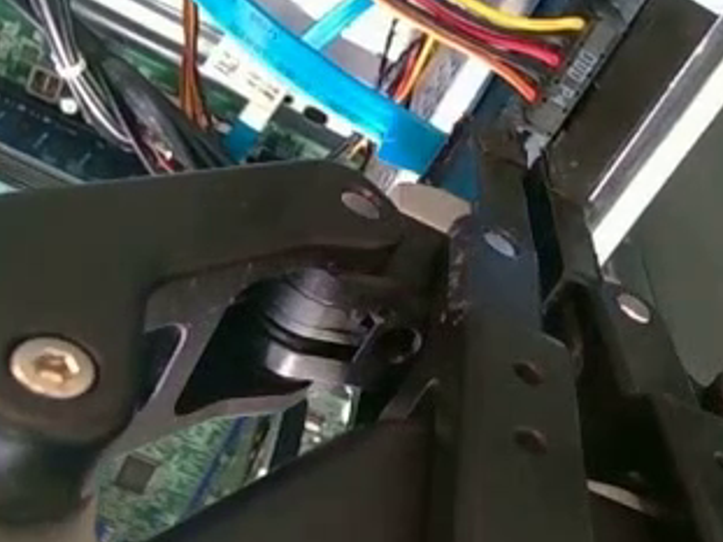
Operator: Need depth of the surface at [145, 350] from the camera. Answer in millimetres. No need to be exact.
Robot: 81 millimetres
Operator: Need depth of the surface at [507, 247] from the camera. Answer in millimetres. No need to be exact.
Robot: 116 millimetres
Operator: Need depth of the surface at [245, 275] from the camera. Answer in millimetres. No need to be exact.
Robot: 96 millimetres
